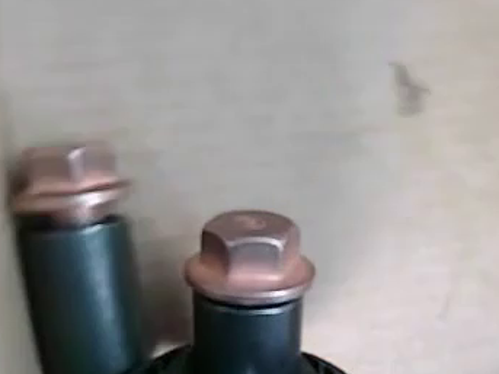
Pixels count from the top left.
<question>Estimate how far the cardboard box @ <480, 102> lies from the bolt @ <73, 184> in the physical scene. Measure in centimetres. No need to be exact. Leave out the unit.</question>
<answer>10</answer>
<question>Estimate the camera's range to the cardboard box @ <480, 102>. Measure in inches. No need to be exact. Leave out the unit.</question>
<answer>7</answer>
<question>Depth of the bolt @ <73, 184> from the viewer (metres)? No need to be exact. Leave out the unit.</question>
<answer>0.13</answer>
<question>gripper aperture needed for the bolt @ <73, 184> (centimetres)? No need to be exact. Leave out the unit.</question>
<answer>2</answer>
